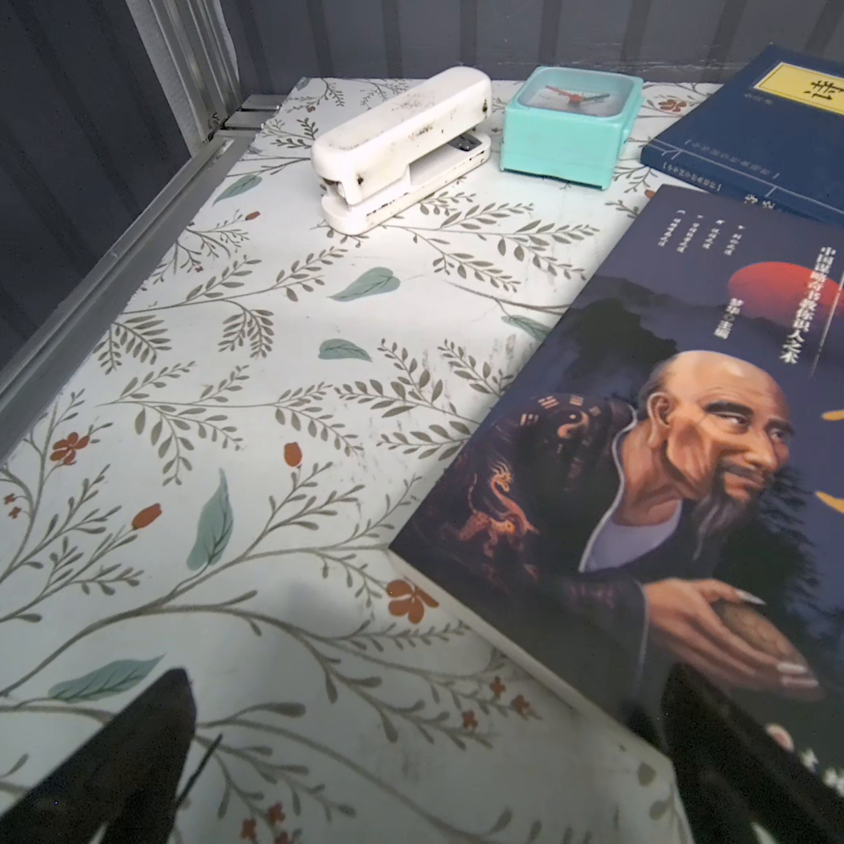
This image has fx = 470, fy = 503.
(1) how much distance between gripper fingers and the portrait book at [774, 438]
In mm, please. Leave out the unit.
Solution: 124
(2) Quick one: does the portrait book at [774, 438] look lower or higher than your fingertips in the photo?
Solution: higher
